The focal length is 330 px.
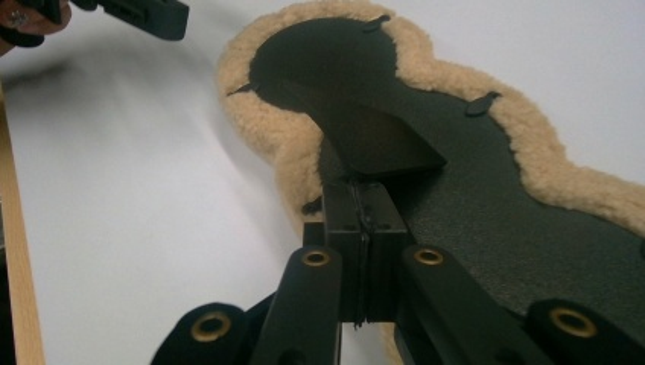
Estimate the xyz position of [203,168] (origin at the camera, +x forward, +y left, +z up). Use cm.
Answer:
(19.7, 7.1, 0.8)

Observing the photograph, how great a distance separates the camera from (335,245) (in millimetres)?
79

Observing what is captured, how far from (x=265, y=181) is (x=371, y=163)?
0.282ft

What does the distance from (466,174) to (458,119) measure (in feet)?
0.11

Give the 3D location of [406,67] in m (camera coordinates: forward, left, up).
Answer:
(0.186, -0.048, 0.065)

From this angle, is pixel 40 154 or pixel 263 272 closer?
pixel 263 272

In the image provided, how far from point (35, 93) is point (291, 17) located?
7.94 inches

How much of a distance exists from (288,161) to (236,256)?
0.05 metres

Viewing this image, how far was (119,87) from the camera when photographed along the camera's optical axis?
9.58 inches

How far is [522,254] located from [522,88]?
0.428 ft

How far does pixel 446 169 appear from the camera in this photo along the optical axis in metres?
0.15

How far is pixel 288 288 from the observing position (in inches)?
2.47

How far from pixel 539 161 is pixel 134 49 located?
29.4 centimetres

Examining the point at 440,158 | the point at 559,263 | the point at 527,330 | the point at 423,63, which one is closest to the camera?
the point at 527,330

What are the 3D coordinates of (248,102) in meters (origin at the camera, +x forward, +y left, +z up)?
(0.182, 0.040, 0.044)

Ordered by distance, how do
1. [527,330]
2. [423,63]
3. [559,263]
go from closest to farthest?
1. [527,330]
2. [559,263]
3. [423,63]

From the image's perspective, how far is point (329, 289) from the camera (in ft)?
0.20

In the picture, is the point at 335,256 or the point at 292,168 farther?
the point at 292,168

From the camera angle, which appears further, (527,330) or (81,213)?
(81,213)

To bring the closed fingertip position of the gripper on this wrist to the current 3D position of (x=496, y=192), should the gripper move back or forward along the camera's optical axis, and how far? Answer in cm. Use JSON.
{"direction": "forward", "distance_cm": 3.1}

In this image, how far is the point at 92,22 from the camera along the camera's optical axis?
11.62 inches

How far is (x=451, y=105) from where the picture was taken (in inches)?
6.77

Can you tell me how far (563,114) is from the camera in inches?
7.69

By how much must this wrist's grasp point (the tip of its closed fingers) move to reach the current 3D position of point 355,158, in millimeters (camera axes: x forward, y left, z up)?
(4, -3, 15)

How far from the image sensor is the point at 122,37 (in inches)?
10.96

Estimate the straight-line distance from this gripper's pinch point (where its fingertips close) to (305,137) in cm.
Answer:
6.0

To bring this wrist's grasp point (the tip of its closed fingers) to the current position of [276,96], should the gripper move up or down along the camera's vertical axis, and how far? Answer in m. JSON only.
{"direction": "up", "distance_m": 0.055}
